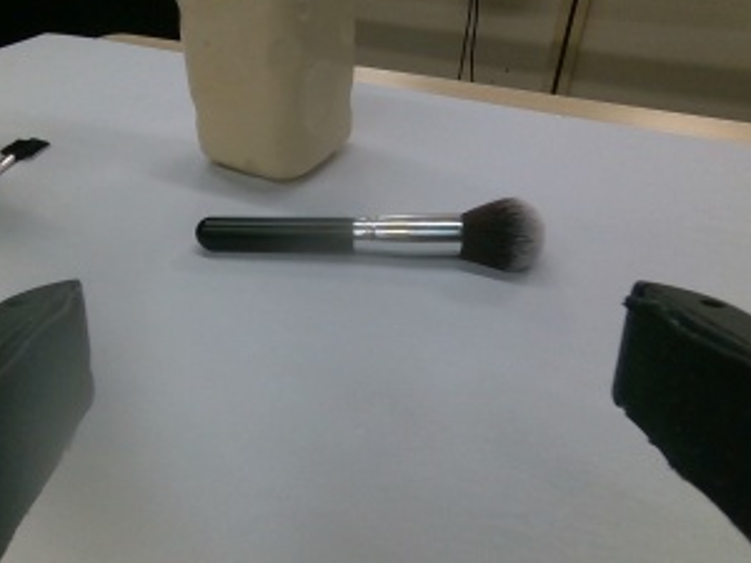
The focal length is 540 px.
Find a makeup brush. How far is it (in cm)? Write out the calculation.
Location: (496, 231)
Endpoints: (196, 233), (541, 233)
Apparent span = 541 − 196 = 345 px
Real span ≈ 16.2 cm
Depth = focal length × real span ÷ apparent span = 540 × 16.2 ÷ 345 = 25.4 cm
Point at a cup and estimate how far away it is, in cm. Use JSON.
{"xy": [269, 11], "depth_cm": 26.3}
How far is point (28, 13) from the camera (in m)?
1.08
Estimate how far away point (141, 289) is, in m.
0.25
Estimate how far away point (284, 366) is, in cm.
21.1
